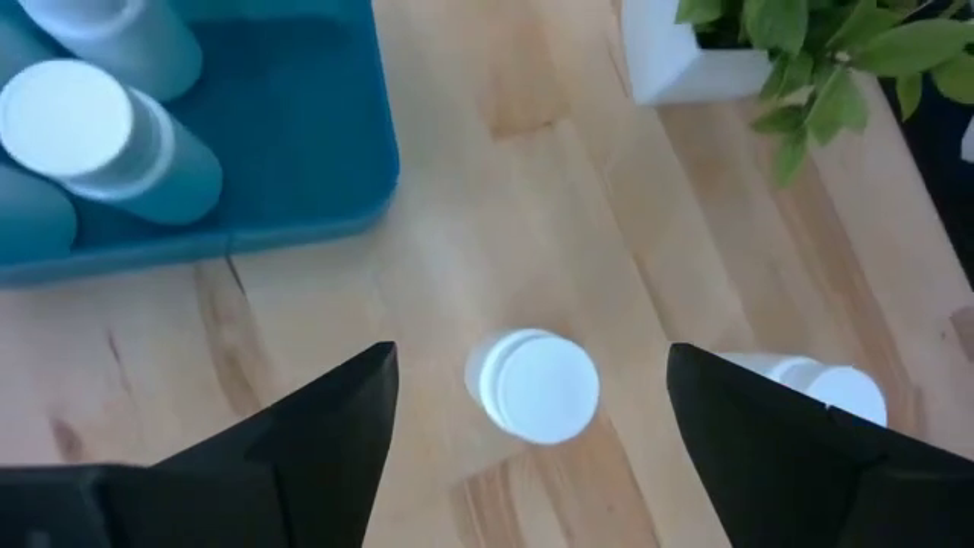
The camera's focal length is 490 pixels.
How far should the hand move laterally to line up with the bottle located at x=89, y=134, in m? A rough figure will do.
Left by 0.13 m.

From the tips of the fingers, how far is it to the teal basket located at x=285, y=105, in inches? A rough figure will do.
~7 in.

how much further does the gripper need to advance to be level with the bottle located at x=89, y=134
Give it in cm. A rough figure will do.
~5 cm.

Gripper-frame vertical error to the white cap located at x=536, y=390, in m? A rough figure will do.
Down by 0.04 m.

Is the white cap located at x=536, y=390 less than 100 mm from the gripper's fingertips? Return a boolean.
True

